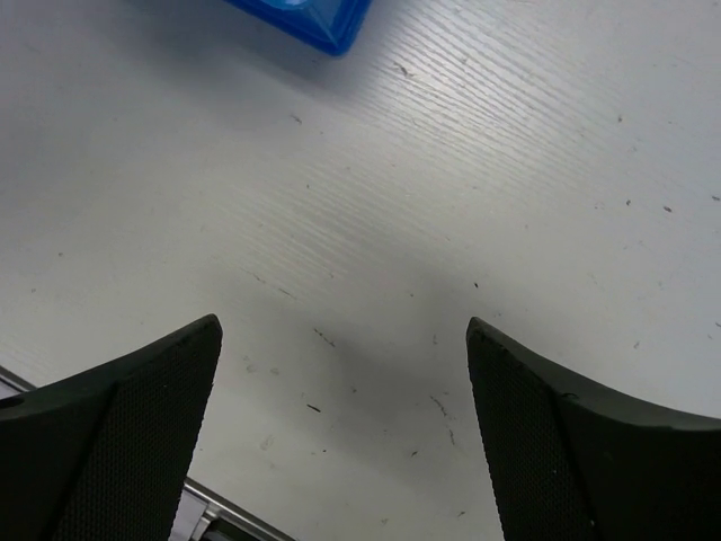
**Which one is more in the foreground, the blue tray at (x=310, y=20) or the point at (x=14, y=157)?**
the blue tray at (x=310, y=20)

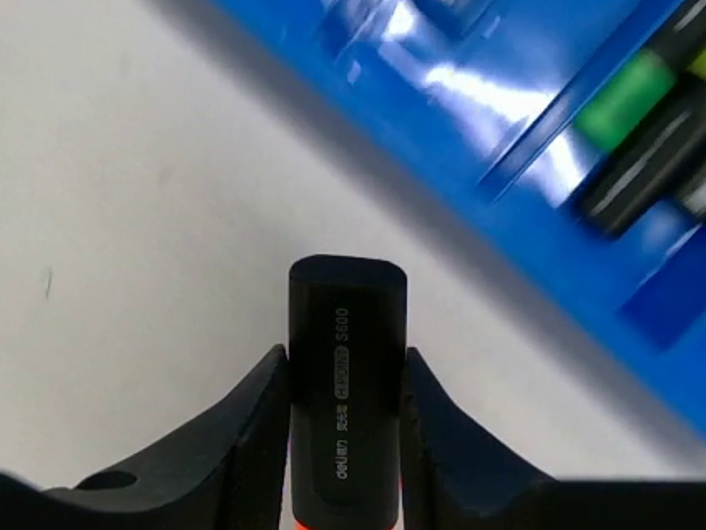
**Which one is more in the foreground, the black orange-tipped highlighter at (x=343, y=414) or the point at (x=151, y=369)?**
the black orange-tipped highlighter at (x=343, y=414)

